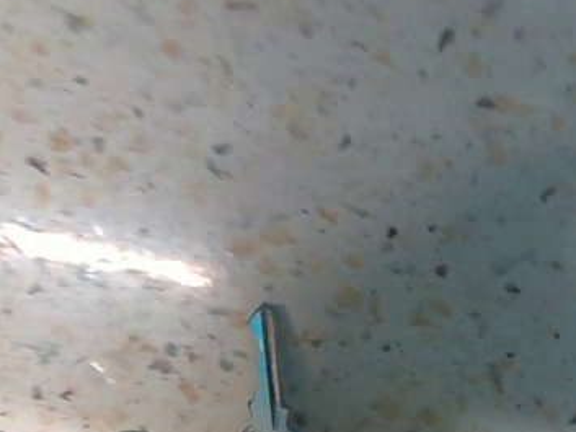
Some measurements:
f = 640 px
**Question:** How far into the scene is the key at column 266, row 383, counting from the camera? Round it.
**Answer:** Approximately 9 cm.

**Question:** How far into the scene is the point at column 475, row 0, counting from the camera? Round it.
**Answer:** Approximately 8 cm.

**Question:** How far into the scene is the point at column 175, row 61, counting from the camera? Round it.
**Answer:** Approximately 8 cm.

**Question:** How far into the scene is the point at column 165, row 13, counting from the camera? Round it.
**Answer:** Approximately 8 cm.

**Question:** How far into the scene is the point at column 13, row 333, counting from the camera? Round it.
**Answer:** Approximately 10 cm.

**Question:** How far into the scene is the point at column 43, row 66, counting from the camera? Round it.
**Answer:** Approximately 8 cm.

